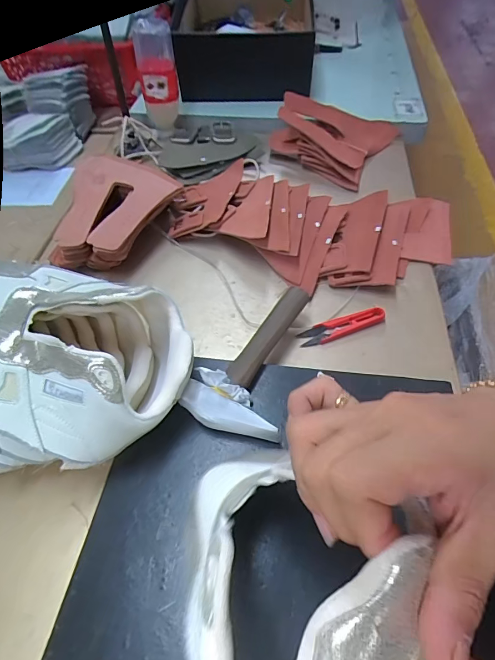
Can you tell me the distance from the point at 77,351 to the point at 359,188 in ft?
1.594

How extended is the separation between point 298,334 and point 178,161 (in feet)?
1.309

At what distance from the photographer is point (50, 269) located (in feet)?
1.164

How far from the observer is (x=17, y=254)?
0.524m

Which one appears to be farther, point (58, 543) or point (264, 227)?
point (264, 227)

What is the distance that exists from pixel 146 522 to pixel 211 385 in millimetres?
123

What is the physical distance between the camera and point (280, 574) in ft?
0.929

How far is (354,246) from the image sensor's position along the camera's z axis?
0.496 m

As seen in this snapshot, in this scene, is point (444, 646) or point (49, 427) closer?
point (444, 646)

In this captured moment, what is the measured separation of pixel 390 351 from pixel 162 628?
0.320 m

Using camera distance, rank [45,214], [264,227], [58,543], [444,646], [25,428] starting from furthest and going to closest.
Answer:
[45,214] > [264,227] > [58,543] > [25,428] > [444,646]

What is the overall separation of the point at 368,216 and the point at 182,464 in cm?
39.4

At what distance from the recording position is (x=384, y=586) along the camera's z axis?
0.131m

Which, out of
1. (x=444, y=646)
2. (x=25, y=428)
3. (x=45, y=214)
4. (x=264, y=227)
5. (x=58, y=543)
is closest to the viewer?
(x=444, y=646)

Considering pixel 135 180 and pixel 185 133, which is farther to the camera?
pixel 185 133

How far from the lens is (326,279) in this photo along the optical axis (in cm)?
48.1

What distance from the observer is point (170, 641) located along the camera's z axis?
262 mm

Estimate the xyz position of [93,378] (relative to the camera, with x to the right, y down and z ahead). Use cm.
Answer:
(-11.1, 3.5, 28.1)

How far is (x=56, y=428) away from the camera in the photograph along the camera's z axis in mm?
295

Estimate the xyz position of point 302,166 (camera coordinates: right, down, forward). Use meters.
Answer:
(0.089, -0.264, 0.625)

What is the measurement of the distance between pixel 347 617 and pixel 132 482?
242mm

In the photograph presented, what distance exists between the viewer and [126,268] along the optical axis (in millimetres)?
513

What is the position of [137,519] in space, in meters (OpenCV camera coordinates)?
(-0.088, 0.153, 0.312)
